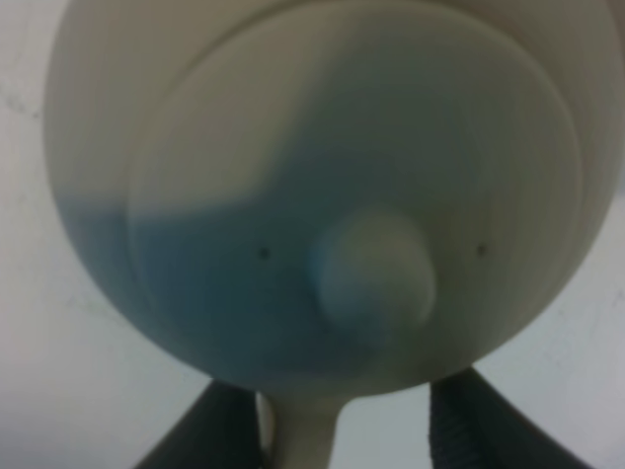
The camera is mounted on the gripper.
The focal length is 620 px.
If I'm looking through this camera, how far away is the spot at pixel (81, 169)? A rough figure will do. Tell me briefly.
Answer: The spot at pixel (81, 169) is at a depth of 3 in.
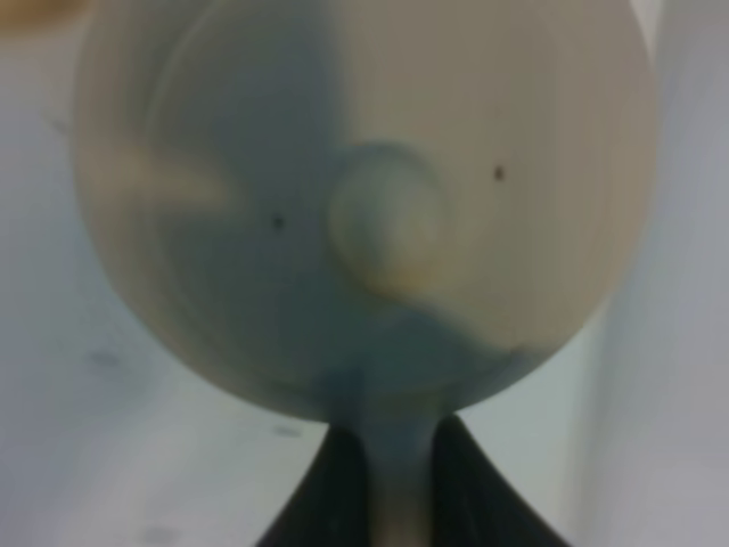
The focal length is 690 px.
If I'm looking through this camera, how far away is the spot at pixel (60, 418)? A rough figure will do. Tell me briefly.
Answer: The spot at pixel (60, 418) is at a depth of 10 in.
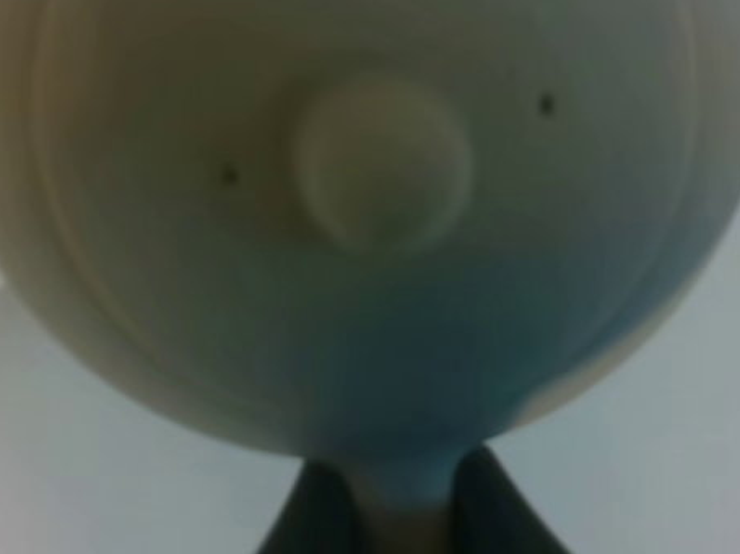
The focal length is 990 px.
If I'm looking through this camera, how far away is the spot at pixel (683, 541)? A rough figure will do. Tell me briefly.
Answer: The spot at pixel (683, 541) is at a depth of 17 in.
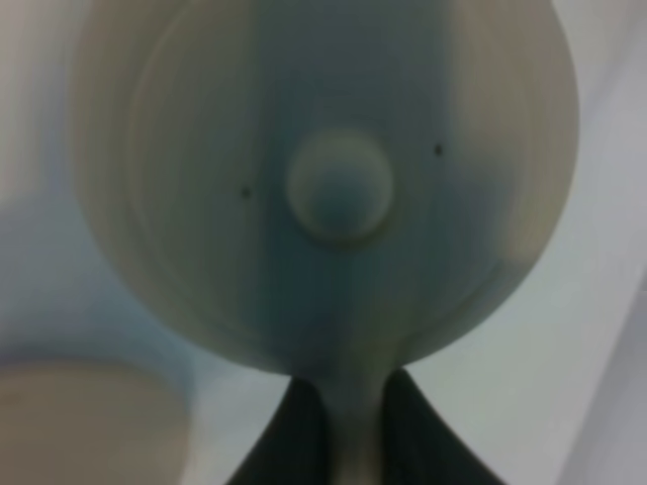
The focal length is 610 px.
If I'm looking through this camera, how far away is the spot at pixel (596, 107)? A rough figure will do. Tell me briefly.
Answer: The spot at pixel (596, 107) is at a depth of 10 in.
